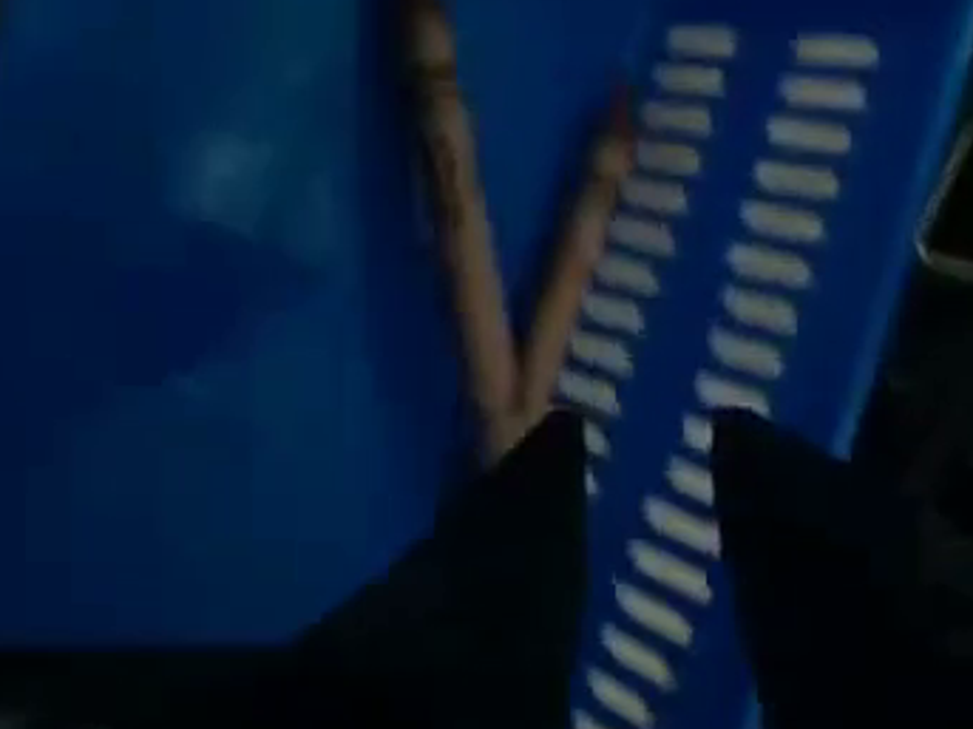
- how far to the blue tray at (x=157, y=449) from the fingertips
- Looks like 0.069 m.
